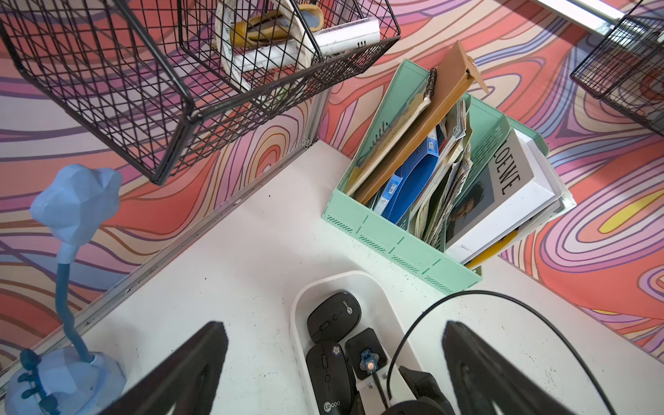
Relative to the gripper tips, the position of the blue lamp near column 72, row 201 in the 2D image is higher.
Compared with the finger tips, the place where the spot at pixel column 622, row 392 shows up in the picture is lower.
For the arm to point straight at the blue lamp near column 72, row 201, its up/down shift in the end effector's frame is 2.5 centimetres up.
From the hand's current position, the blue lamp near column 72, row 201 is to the left.
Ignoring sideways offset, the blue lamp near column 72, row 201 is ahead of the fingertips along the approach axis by 6.5 centimetres.
